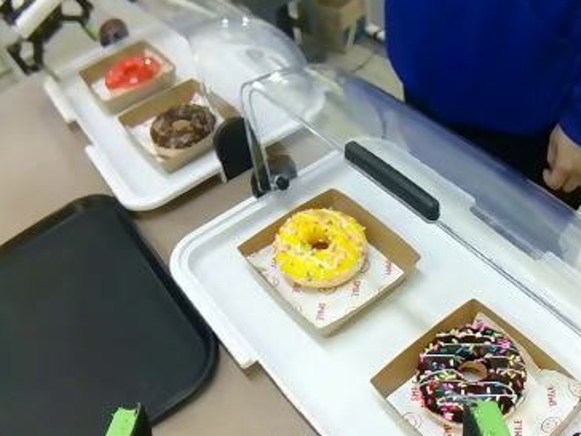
Estimate how far from the lens pixel [284, 95] is. Report lengths in cm.
53.7 centimetres
How far off is pixel [56, 329] from pixel [418, 414]? Report lengths in cm.
40.0 centimetres
Could you figure out which of pixel [543, 332] and pixel [447, 248] is farther away?
Pixel [447, 248]
How far is pixel [304, 350] located from pixel [447, 248]? Report lengths in cm.
18.7 centimetres
